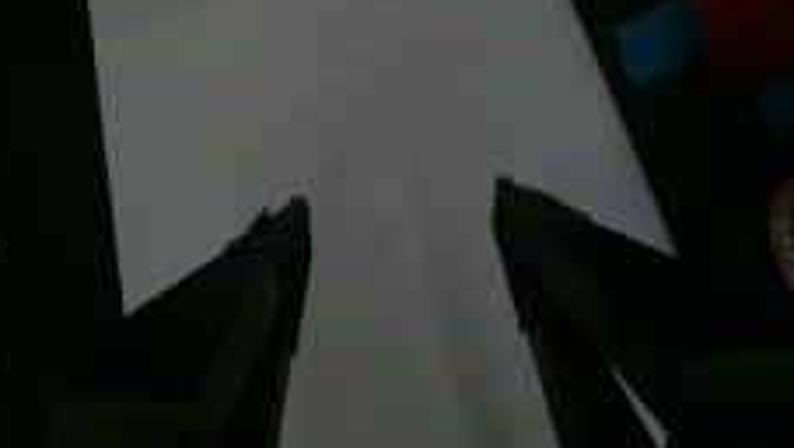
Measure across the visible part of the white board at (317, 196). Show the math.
True span ≈ 27.2 cm
Edge pixels: (124, 278), (605, 77)
Apparent span = √((605 - 124)² + (278 - 77)²) = 521 px
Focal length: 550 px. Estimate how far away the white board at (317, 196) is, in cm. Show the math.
Distance = focal length × true span / apparent span = 550 × 27.2 / 521 = 28.7 cm
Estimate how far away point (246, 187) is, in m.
0.303
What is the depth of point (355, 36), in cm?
30.2
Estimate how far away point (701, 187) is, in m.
0.227
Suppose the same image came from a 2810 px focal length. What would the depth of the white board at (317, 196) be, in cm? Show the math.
Distance = focal length × true span / apparent span = 2810 × 27.2 / 521 = 146.7 cm
